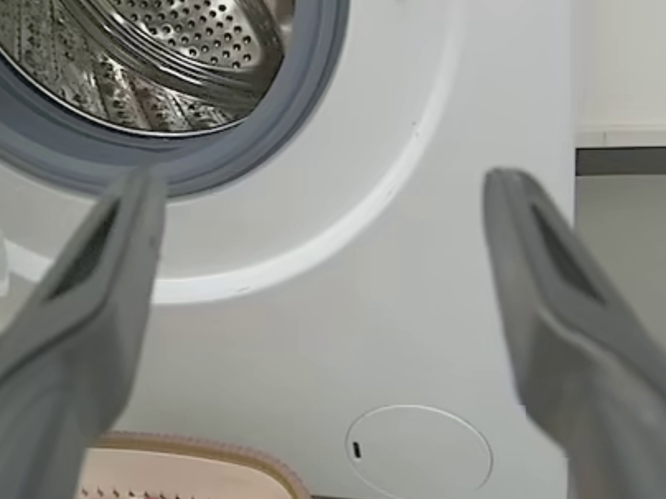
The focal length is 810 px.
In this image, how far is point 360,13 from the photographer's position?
482mm

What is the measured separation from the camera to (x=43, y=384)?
0.081 meters

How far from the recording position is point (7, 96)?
617 millimetres

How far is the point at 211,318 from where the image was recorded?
0.620 meters

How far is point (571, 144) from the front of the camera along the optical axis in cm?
48.6

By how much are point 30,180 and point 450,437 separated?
1.221ft

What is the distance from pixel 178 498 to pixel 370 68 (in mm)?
360

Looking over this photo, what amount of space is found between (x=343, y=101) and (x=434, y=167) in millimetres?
72

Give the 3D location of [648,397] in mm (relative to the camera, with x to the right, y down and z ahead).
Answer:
(29, 13, 77)

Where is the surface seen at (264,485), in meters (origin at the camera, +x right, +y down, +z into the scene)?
(-0.049, 0.165, 0.600)

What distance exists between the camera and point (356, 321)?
0.596 metres

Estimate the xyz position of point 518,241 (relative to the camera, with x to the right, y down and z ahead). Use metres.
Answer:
(0.021, -0.001, 0.094)

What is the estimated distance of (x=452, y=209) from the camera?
526 mm

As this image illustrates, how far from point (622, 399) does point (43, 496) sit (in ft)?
0.175

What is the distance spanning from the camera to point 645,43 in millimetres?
1029

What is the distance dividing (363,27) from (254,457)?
31.2 cm

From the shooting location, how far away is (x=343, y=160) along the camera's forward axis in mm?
540
